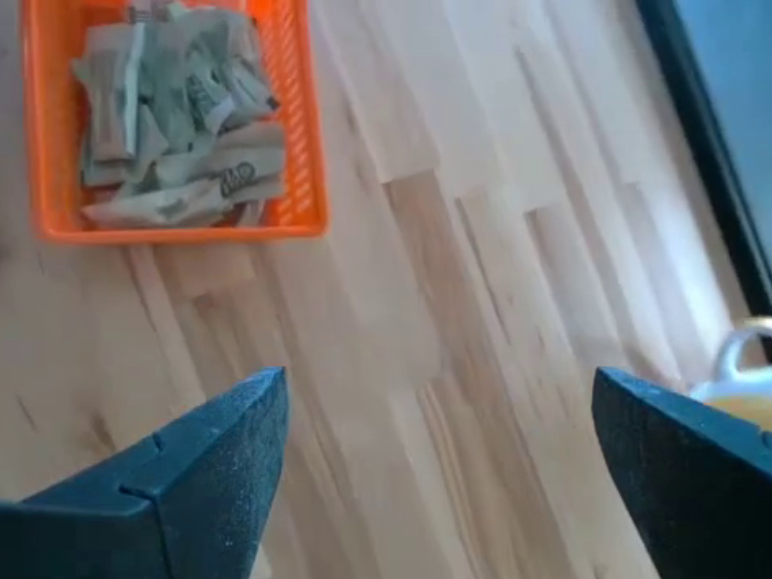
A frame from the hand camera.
1. alignment move for the orange bin at 59,46 (cm)? Roughly is fine.
16cm to the left, 8cm up
2. would 30cm of forward travel leave the gripper short of the orange bin at 59,46
Return a boolean.
false
